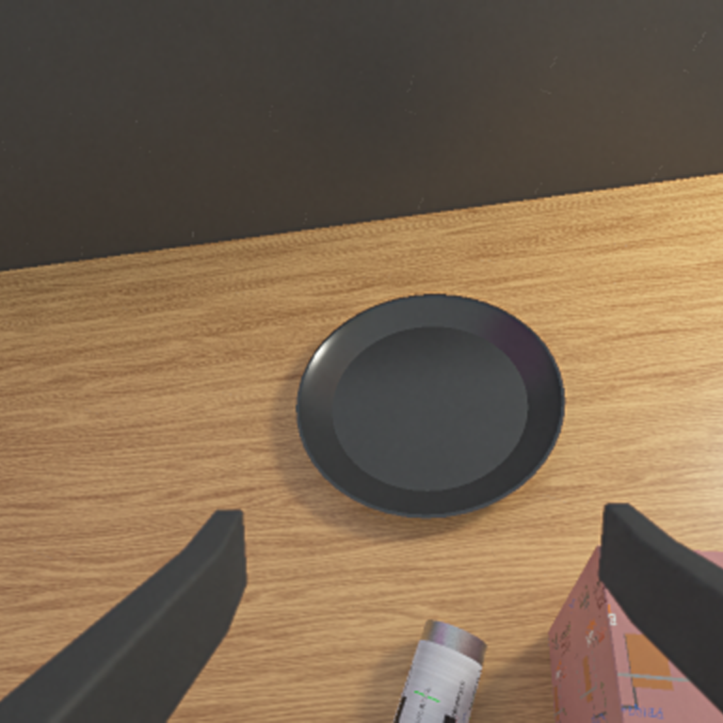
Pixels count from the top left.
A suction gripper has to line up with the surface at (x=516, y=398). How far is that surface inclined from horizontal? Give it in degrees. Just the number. 1
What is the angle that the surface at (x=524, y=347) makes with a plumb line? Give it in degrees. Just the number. 58
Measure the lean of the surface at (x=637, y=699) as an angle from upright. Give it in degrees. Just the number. 90
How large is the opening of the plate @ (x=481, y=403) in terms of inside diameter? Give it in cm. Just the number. 27
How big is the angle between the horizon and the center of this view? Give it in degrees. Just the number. 51
